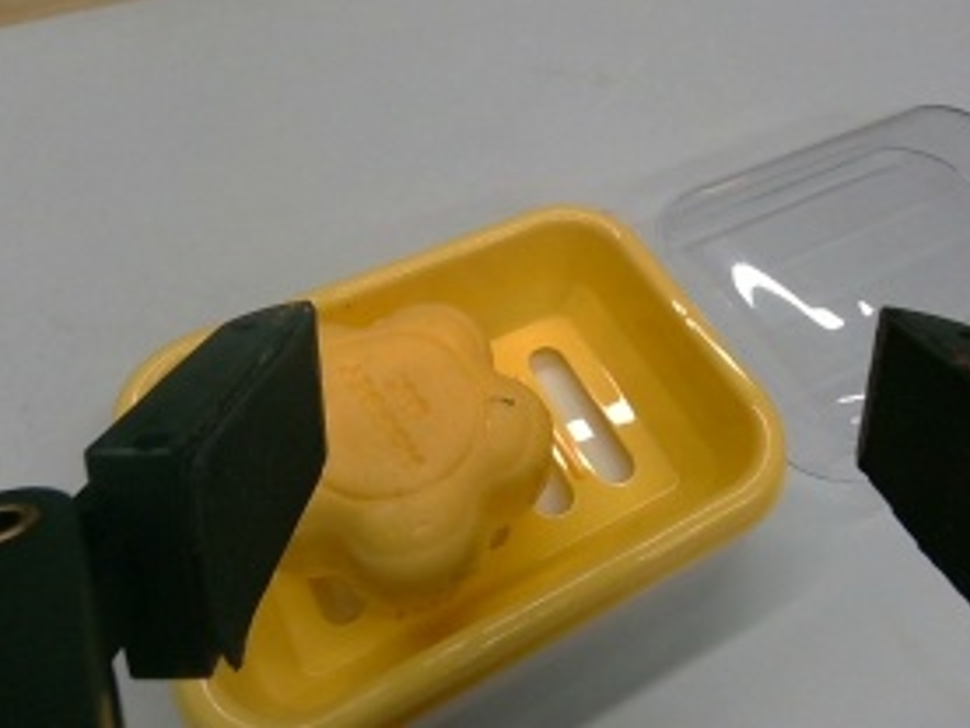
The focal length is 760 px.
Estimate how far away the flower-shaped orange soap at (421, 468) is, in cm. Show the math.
True size: about 6.2 cm
Opposite edges: (397, 611), (450, 308)
Apparent size = sqrt((450 - 397)^2 + (611 - 308)^2) = 308 px
Depth = focal length * true size / apparent size = 760 * 6.2 / 308 = 15.3 cm
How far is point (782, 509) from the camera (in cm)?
19.1
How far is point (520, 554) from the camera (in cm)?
17.0
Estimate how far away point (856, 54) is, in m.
0.31
